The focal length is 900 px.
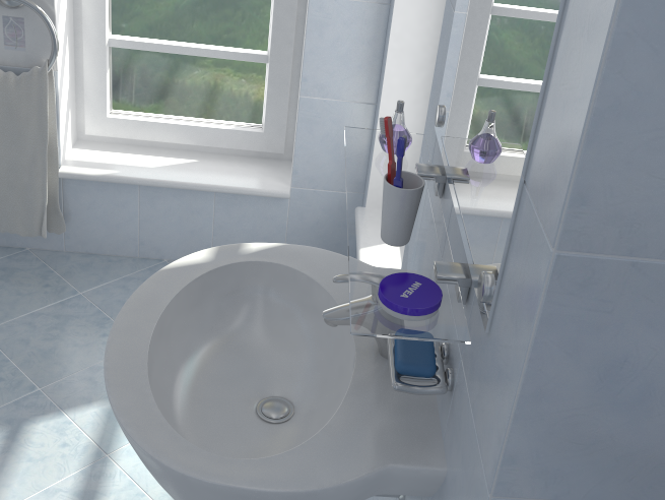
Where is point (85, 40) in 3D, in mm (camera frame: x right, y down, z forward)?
(-815, -694, 2984)

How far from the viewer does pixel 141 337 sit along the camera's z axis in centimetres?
149

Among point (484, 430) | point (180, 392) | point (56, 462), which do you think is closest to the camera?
point (484, 430)

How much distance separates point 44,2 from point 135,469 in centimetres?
140

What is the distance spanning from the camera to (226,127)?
3.15 metres

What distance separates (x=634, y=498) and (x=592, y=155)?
1.49 feet

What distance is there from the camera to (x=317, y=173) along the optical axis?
3.03 meters

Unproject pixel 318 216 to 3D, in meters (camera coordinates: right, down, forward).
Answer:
(-0.05, -0.12, 3.12)

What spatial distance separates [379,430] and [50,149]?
77.7 inches

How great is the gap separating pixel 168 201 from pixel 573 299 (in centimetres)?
234

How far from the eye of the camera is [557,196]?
868mm

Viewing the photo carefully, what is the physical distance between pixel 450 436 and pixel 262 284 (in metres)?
0.57

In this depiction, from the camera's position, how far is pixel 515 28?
107cm

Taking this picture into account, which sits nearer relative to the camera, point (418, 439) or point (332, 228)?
point (418, 439)

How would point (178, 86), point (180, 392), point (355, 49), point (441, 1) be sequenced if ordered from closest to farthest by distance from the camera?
point (180, 392) → point (441, 1) → point (355, 49) → point (178, 86)

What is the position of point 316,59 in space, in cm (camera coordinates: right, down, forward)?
(-5, -60, 282)

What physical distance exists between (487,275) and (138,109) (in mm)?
2259

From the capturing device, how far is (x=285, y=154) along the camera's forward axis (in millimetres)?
3228

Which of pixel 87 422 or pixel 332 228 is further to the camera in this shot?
pixel 332 228

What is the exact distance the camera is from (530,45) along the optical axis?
1.00 metres

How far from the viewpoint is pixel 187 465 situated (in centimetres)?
126

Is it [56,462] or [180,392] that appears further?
[56,462]

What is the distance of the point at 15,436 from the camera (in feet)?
7.98
